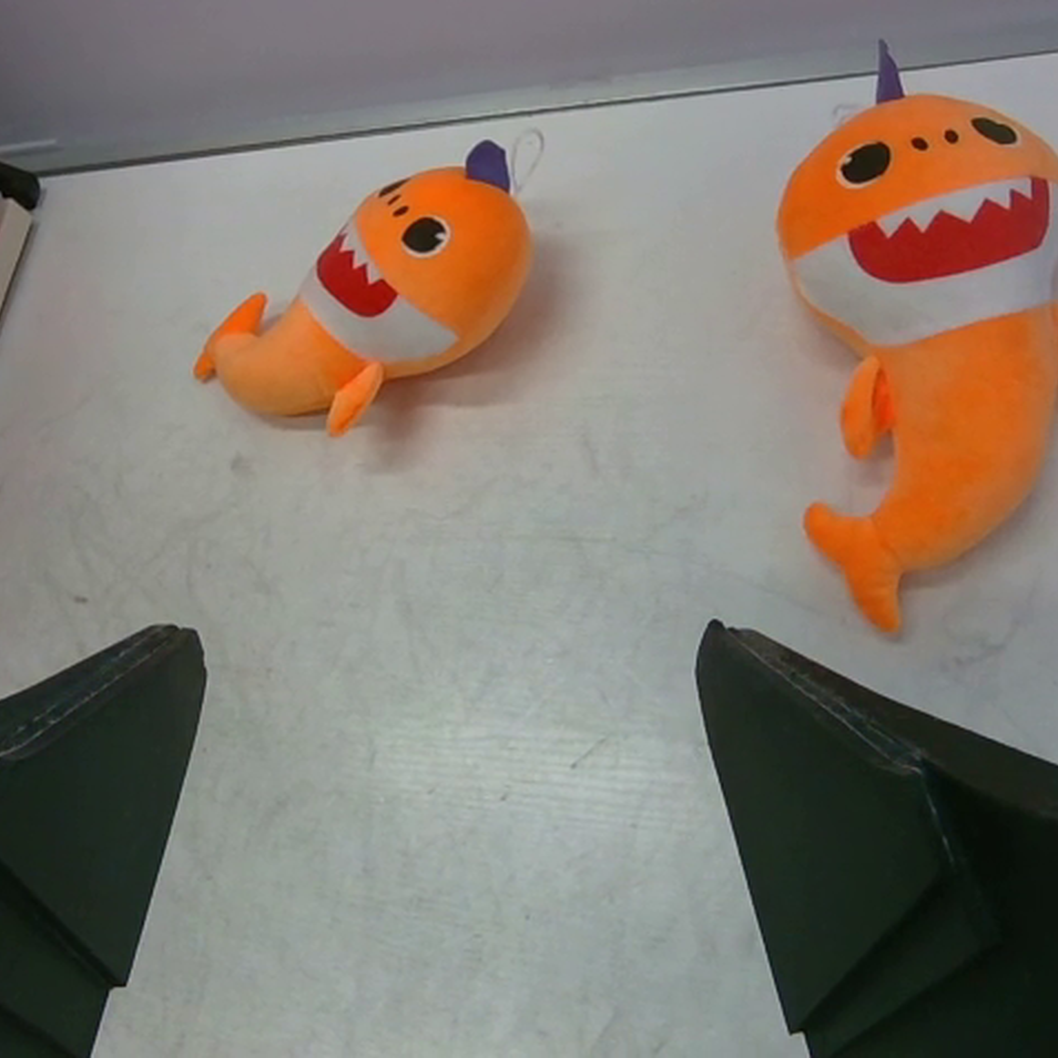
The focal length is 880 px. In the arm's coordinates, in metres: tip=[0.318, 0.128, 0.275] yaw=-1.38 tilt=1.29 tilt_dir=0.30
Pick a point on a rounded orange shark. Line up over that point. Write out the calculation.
Rounded orange shark: at (418, 280)
Spot straight below the gripper: (653, 796)
Offset right in the image: about -0.084 m
Offset up in the image: about 0.240 m
Image right, in the arm's axes = (cos(yaw), sin(yaw)) = (cos(-1.38), sin(-1.38)) = (0.190, -0.982)
Image up, in the arm's axes = (-sin(yaw), cos(yaw)) = (0.982, 0.190)
Move = offset right * image right + offset up * image up = -0.084 * (0.190, -0.982) + 0.240 * (0.982, 0.190) = (0.220, 0.128) m
New position = tip + move = (0.318, 0.128) + (0.220, 0.128) = (0.538, 0.256) m
Length of the move = sqrt(0.220^2 + 0.128^2) = 0.255 m
Lined up to begin with (within 0.02 m)? 0.255 >= 0.02, so no
